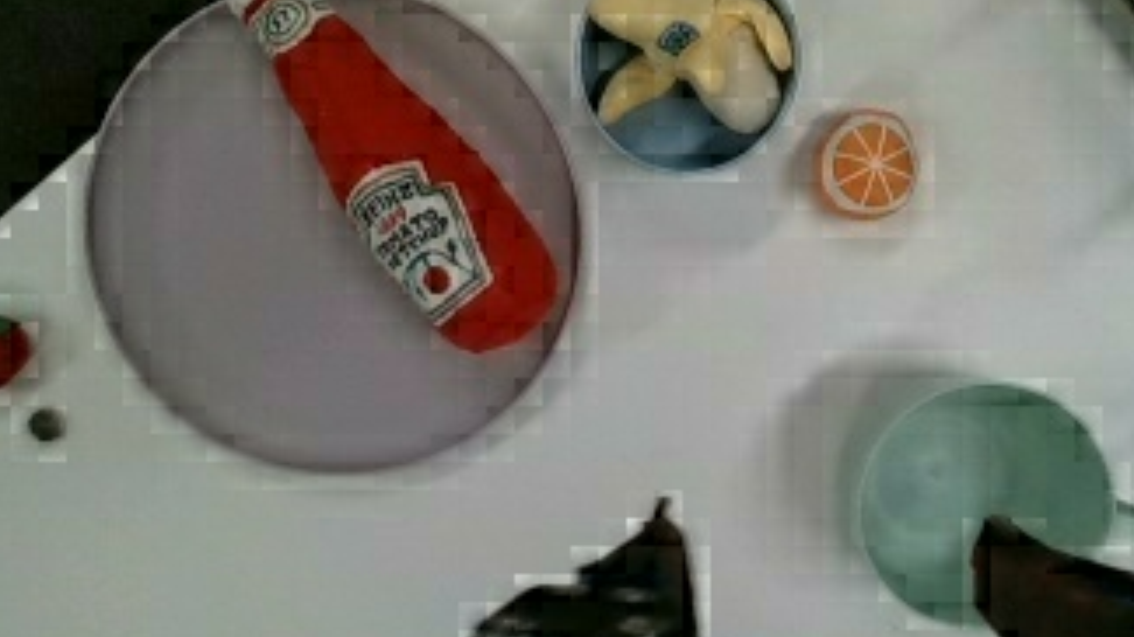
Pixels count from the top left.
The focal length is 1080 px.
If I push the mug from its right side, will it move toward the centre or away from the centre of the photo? toward the centre
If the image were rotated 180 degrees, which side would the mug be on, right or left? left
